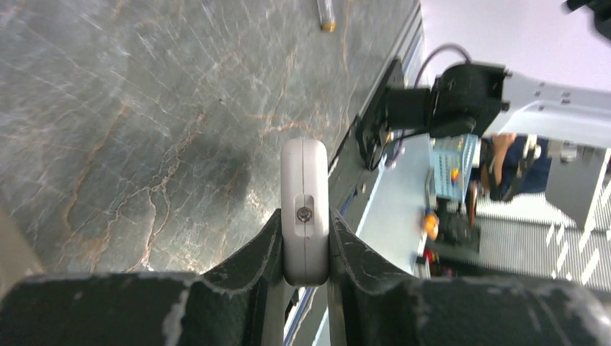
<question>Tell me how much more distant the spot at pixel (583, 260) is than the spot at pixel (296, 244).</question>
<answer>about 357.7 cm</answer>
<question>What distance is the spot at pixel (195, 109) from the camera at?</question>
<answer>about 18.2 cm</answer>
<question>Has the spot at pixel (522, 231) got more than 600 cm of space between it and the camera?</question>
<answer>no</answer>
